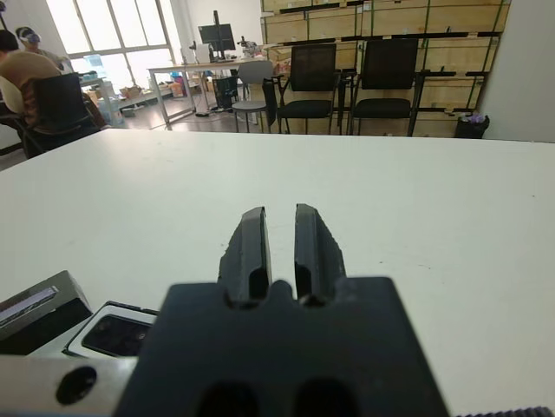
Camera-to-surface at (x=541, y=102) range?
Answer:
1.70 m
Tell me how far into the scene the surface at (x=132, y=231) sits, measured from the camera.
Answer:
0.35 m
Of the surface at (x=166, y=41) and the surface at (x=272, y=23), which sits deeper in the scene?
Answer:
the surface at (x=166, y=41)
Can you tell how far the surface at (x=298, y=76) is from the camera?
Answer:
2.57 m
What's the distance from my viewpoint to the surface at (x=455, y=103)?
Answer:
2.31 m
Camera-to-surface at (x=517, y=176) range?
Answer:
0.40 m
How far do you reckon the surface at (x=455, y=103) is from the surface at (x=132, y=231)?
Answer:
2.84 m
